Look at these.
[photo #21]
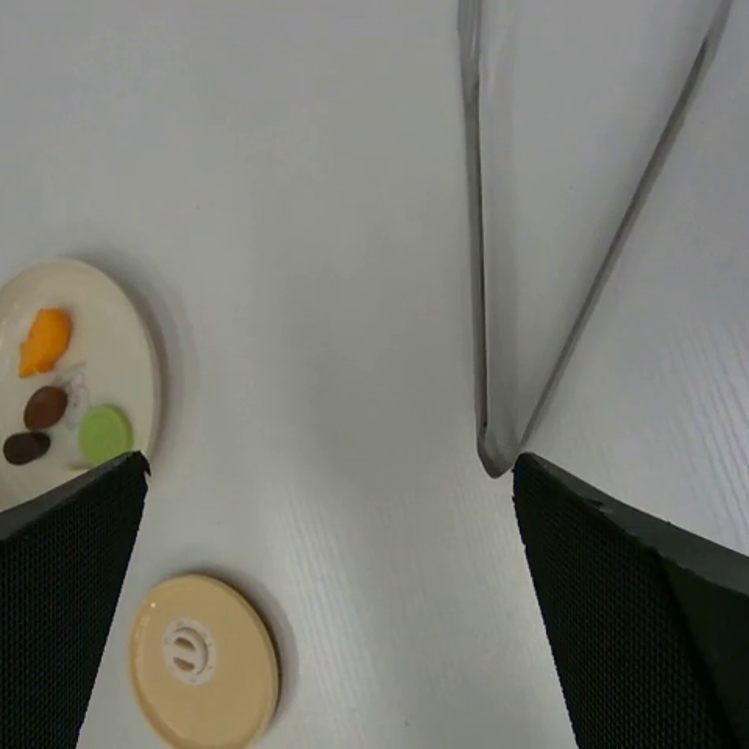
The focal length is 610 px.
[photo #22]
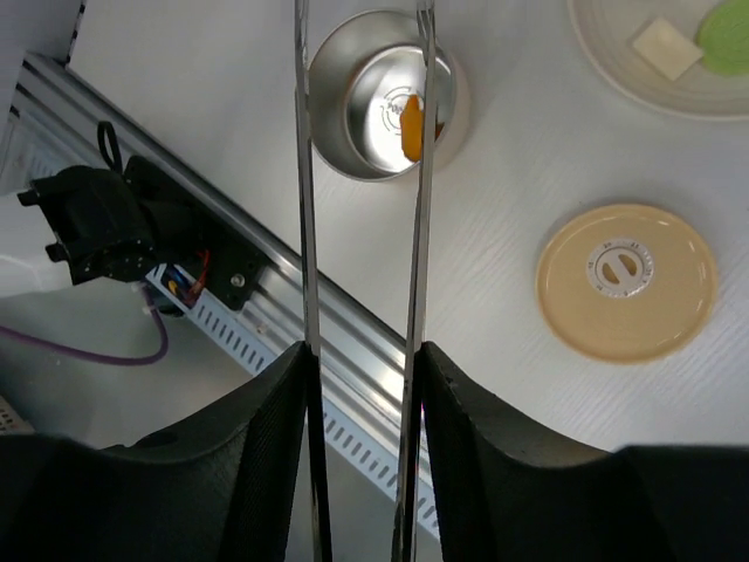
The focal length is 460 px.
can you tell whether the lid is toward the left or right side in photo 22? right
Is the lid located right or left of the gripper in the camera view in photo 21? left
